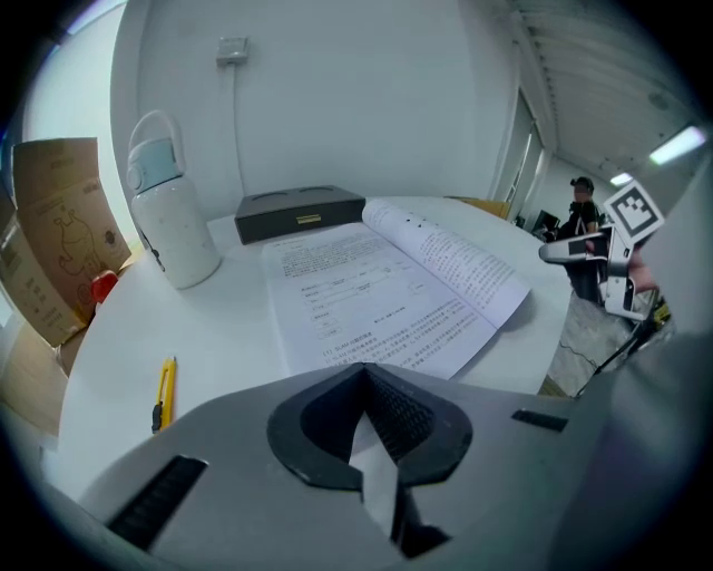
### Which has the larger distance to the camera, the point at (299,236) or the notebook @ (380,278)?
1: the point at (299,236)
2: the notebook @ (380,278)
1

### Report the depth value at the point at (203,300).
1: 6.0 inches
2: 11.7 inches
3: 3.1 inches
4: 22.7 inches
1

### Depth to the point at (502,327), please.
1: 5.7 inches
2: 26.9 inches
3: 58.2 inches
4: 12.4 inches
1

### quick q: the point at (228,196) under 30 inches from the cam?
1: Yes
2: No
1

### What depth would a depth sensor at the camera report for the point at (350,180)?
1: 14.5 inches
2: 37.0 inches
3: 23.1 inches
3

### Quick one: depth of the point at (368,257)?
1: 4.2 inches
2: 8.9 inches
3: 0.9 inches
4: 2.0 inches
2

